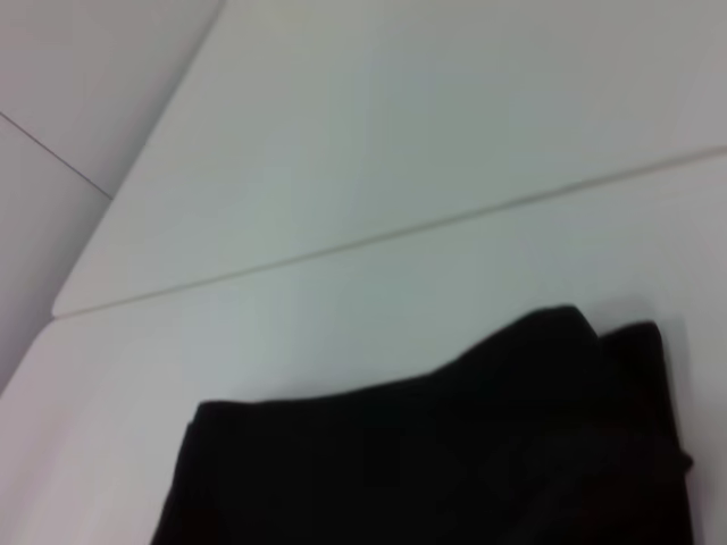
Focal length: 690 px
What depth would a depth sensor at the camera report for the surface at <656, 305>? A rough figure will do.
Its depth is about 0.28 m.
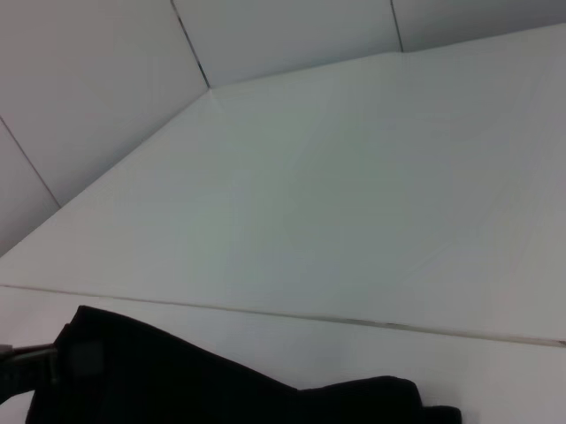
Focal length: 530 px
What depth would a depth sensor at the camera report for the surface at <192, 246>? A rough figure will do.
Its depth is about 0.58 m.
